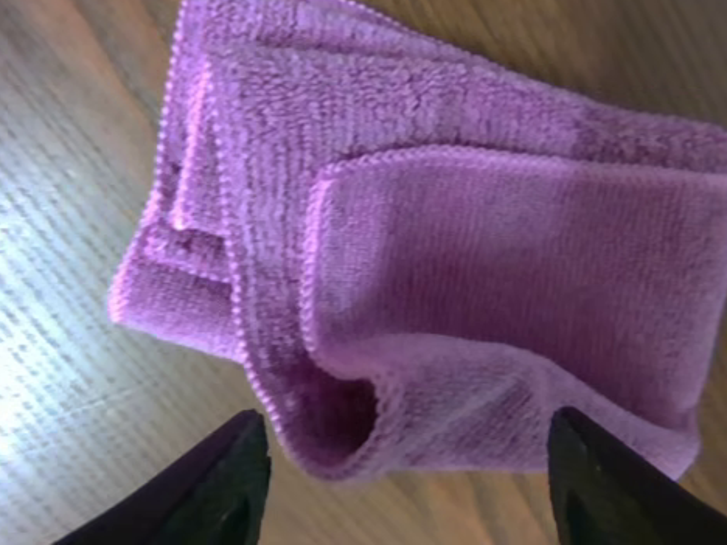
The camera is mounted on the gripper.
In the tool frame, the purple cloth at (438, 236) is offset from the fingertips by 1 centimetre right, 2 centimetres up and 5 centimetres forward.
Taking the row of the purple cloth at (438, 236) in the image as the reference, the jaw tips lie below it.
